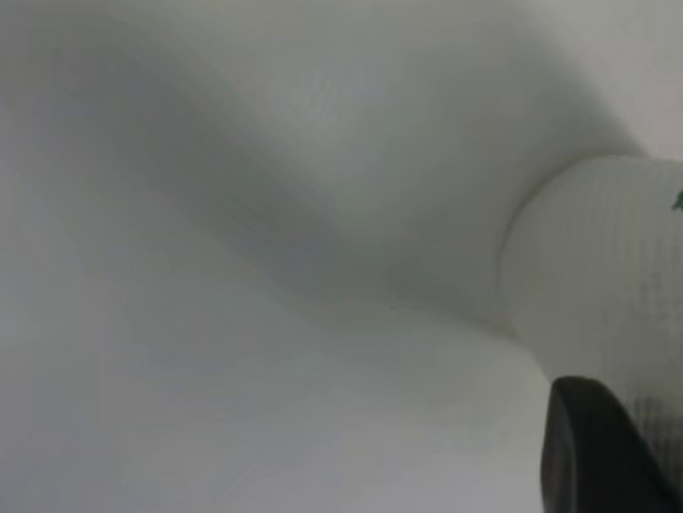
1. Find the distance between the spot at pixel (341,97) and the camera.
18.5 centimetres
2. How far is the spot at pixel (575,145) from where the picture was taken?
19.9 centimetres
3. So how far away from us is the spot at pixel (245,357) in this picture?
19.7 centimetres
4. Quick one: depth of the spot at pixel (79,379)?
18.9 centimetres
